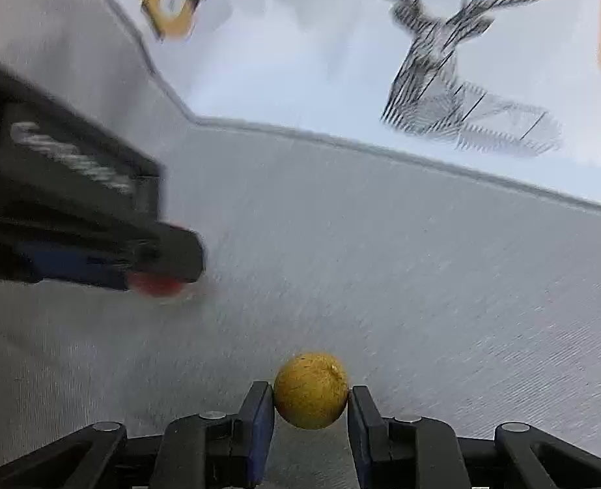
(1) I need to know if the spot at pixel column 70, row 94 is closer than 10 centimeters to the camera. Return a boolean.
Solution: false
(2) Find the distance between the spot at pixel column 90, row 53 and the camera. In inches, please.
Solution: approx. 11 inches
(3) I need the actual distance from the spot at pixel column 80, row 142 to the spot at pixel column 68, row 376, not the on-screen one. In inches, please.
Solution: approx. 6 inches
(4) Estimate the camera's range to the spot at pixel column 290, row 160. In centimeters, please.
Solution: approx. 30 centimeters
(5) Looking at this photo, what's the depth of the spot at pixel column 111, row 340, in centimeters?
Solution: approx. 22 centimeters
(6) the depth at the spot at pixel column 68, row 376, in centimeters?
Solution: approx. 21 centimeters
